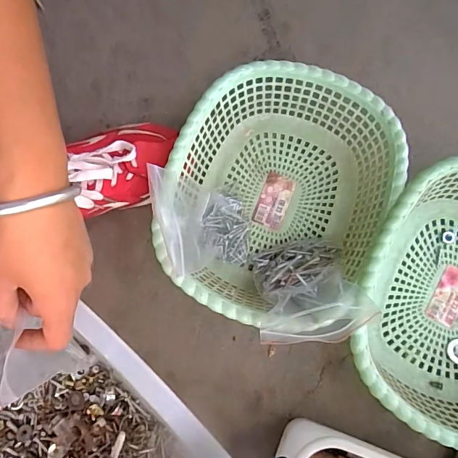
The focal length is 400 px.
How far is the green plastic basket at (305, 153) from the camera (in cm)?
44.1
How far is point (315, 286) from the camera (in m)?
0.352
